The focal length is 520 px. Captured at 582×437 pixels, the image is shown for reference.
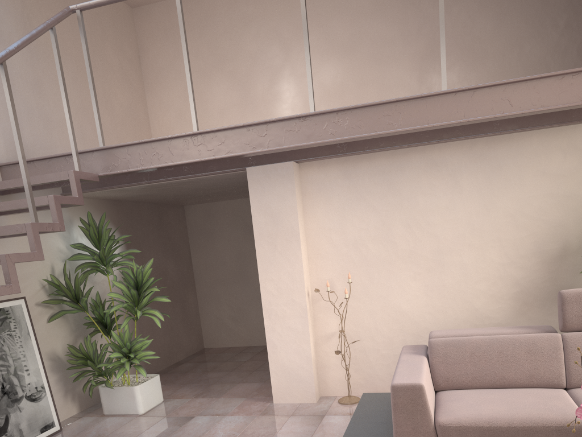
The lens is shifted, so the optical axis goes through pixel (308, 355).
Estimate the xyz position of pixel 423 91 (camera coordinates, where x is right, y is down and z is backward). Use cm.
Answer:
(124, -285, -555)

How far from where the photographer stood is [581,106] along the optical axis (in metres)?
3.12

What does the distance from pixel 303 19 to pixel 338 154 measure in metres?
1.02

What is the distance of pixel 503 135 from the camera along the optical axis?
12.7 ft

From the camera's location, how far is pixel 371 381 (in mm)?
4569

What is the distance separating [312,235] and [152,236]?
2784 mm

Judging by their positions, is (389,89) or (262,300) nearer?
(262,300)

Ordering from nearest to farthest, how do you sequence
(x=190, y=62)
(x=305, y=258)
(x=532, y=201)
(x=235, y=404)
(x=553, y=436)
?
(x=553, y=436) → (x=532, y=201) → (x=305, y=258) → (x=235, y=404) → (x=190, y=62)

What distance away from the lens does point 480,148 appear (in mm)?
3921

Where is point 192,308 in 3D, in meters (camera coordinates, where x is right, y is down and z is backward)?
(-1.64, -0.67, -7.27)

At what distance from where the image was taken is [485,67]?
17.6ft

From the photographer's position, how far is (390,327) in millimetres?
4414

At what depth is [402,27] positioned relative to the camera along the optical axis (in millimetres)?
5457

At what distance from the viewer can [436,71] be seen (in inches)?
216

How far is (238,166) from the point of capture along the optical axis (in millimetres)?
4389

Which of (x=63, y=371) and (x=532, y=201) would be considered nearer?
(x=532, y=201)

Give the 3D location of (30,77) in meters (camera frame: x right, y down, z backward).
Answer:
(-2.44, -2.46, -4.54)

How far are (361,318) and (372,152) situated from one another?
4.42 feet

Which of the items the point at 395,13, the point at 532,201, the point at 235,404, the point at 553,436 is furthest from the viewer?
the point at 395,13

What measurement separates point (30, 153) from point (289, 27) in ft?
10.4

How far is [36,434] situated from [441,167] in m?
3.89

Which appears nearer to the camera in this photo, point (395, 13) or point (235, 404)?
point (235, 404)

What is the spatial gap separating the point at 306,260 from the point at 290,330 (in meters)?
0.61
